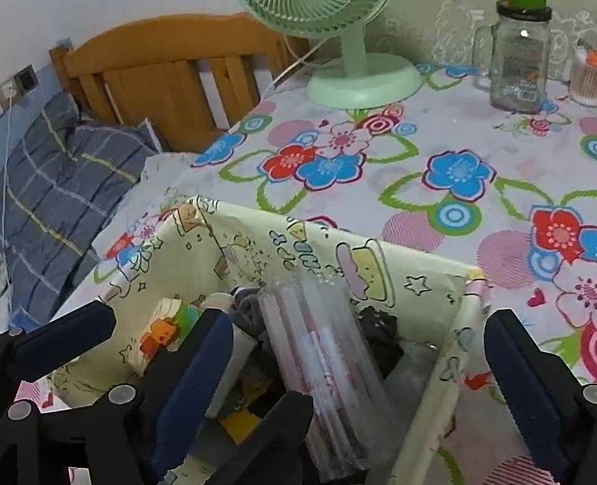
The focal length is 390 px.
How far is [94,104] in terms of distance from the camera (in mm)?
1097

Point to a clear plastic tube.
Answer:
[322, 367]

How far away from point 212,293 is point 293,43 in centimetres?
53.0

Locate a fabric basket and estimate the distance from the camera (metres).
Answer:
[335, 241], 0.211 metres

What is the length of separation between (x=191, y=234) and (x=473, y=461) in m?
0.23

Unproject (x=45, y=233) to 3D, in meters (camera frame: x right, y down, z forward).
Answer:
(-0.634, -0.008, 0.820)

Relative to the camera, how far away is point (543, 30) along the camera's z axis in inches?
13.47

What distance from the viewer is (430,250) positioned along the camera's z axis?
31.1 centimetres

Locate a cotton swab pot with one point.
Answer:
(592,81)

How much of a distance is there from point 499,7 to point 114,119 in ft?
3.72

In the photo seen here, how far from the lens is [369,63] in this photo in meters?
0.56

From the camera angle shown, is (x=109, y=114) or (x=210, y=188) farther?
(x=109, y=114)

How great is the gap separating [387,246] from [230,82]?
70.3 cm

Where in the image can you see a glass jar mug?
(522, 56)

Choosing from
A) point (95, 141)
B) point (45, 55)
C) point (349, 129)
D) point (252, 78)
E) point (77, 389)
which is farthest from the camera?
point (45, 55)

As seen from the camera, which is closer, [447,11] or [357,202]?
[357,202]

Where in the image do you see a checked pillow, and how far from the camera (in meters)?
[62, 183], 0.886 meters

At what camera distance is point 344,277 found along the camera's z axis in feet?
0.73

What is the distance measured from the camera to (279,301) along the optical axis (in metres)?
0.20

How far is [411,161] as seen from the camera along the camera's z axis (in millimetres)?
399

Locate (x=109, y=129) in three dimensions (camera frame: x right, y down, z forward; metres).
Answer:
(-0.539, -0.298, 0.967)

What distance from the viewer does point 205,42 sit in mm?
722
